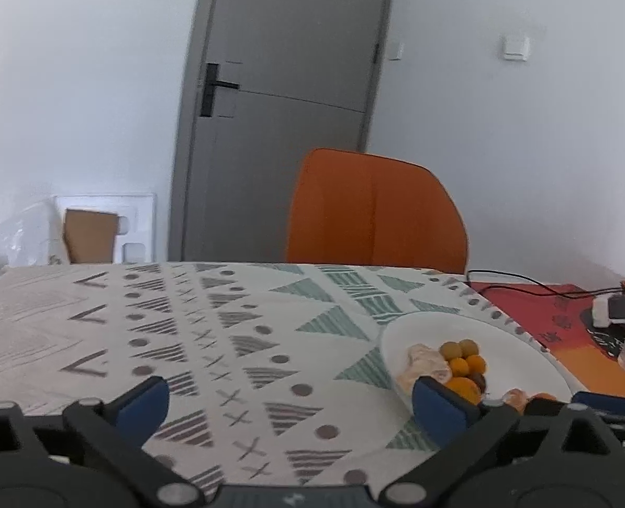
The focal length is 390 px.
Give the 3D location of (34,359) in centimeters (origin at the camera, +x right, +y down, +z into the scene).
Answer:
(-23.7, 8.5, 26.1)

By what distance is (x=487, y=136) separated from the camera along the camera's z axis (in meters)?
1.14

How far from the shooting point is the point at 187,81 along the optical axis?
1.42 metres

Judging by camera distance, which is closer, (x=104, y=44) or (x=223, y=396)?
(x=223, y=396)

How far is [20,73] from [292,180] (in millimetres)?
1319

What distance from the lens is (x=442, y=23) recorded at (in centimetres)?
128.5

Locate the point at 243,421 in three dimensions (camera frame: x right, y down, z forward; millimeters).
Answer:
(-49, 120, 258)

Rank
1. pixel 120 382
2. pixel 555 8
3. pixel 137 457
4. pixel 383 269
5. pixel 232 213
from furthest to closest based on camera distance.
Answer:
pixel 232 213 → pixel 555 8 → pixel 383 269 → pixel 120 382 → pixel 137 457

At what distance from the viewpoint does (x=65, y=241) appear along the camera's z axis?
1.39 meters

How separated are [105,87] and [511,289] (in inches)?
60.89

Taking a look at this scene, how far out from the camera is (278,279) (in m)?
0.50

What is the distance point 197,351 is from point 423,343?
0.22 meters

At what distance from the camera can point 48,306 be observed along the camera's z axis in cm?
34.0

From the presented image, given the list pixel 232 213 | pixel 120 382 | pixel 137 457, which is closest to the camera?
pixel 137 457

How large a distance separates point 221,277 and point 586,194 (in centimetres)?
90.4

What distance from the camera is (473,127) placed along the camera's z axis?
3.896 feet

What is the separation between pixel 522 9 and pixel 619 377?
43.61 inches

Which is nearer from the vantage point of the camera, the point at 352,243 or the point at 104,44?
the point at 352,243

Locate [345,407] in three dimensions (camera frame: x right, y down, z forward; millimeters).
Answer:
(28, 123, 295)

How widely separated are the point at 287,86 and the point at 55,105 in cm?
98.7

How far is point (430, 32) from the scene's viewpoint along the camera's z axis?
4.447 ft

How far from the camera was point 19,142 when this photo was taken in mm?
1222

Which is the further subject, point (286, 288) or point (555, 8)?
point (555, 8)
